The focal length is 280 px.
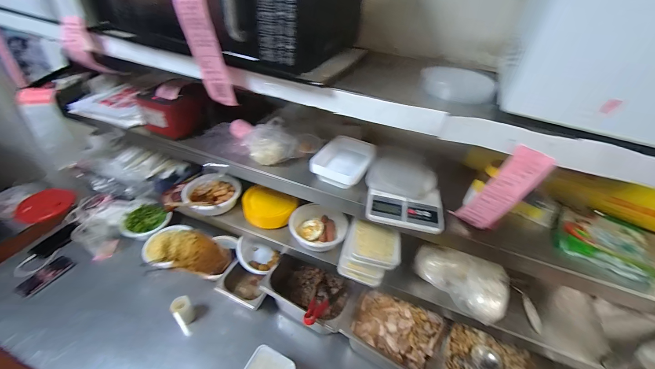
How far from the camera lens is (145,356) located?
776 mm

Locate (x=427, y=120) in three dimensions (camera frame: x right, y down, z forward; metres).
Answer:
(0.162, -0.103, 0.448)

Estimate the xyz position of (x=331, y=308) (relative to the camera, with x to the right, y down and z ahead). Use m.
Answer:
(0.014, 0.401, 0.902)

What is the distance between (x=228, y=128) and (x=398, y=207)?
20.40 inches

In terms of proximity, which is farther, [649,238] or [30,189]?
[30,189]

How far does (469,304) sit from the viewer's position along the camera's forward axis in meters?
0.672

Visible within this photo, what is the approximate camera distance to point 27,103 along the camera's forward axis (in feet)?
2.344

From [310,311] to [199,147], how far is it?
1.789 feet

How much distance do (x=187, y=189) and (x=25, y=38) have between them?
2.130 ft

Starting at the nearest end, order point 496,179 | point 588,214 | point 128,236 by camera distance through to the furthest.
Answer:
point 496,179 < point 588,214 < point 128,236

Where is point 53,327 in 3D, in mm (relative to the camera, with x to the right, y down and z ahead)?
(-763, 399, 770)

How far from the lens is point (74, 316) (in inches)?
31.68

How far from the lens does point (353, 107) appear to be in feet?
1.597

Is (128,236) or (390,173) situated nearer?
(390,173)

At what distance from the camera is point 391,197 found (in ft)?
1.964

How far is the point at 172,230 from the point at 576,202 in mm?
1208

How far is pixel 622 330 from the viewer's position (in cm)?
82.8

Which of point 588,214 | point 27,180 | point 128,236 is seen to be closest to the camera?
point 588,214

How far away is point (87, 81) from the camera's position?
2.790ft

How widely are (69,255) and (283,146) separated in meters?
0.849

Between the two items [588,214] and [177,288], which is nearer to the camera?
[588,214]

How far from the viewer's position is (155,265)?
0.901m

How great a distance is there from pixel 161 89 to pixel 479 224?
31.64 inches
